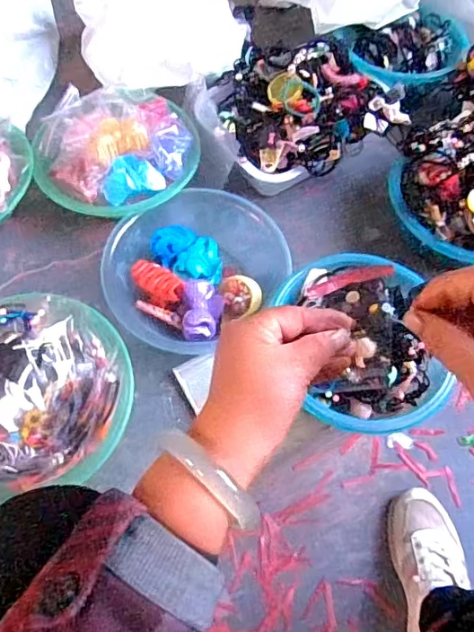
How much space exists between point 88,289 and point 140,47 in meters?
0.436

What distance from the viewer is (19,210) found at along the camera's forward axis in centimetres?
69.8

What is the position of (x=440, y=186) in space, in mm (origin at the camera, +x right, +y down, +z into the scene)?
(283, -181, 702)

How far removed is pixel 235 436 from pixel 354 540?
1.858ft

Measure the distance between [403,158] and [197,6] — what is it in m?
0.477

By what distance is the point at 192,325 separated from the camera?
0.647m

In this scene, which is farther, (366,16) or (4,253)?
(366,16)

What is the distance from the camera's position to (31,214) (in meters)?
0.706

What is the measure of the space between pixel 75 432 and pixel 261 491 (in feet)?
1.090

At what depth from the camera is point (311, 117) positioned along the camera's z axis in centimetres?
70.6

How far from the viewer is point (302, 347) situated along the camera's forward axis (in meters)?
0.319

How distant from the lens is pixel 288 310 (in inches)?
12.92

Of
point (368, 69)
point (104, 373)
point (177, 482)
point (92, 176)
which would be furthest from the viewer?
point (368, 69)

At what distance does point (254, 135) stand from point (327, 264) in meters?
0.221

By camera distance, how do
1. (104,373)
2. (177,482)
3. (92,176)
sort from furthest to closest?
1. (92,176)
2. (104,373)
3. (177,482)

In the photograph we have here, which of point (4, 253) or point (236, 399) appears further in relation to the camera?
point (4, 253)

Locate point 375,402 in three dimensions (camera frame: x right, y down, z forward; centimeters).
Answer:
(16.5, 10.3, 61.5)

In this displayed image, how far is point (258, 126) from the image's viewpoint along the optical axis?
70.8cm

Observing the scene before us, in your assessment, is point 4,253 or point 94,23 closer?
point 4,253

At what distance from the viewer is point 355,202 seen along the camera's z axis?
769mm

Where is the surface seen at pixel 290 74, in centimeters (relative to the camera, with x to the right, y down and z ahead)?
(7.8, -35.0, 72.1)

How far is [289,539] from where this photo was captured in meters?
0.751

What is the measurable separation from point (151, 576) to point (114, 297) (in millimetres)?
426
